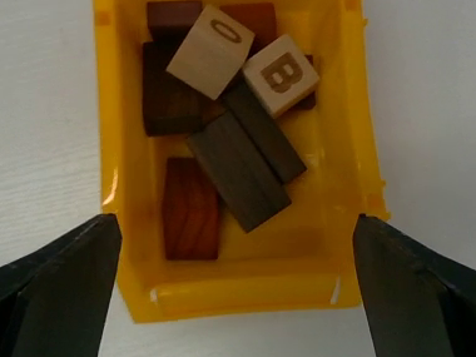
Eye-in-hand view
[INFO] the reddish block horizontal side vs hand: Left
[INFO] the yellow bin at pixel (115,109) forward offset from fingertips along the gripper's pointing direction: 73 mm
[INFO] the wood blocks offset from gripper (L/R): Left: 5 mm
